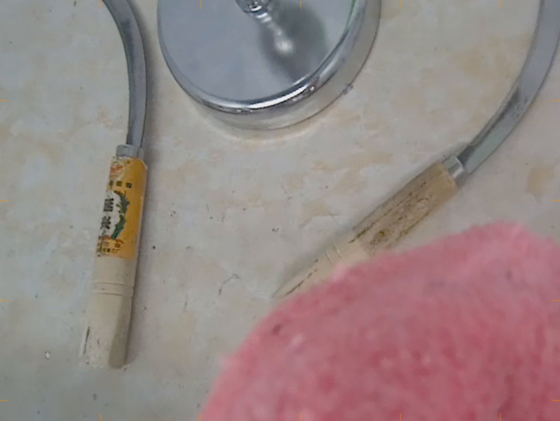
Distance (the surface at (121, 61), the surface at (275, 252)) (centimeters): 17.8
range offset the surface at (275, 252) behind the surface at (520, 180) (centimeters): 6.5
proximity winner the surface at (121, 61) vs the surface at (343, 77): surface at (343, 77)
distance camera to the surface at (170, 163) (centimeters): 42.1
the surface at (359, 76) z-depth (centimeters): 37.0
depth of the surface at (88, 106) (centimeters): 46.3
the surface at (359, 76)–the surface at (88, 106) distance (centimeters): 19.8
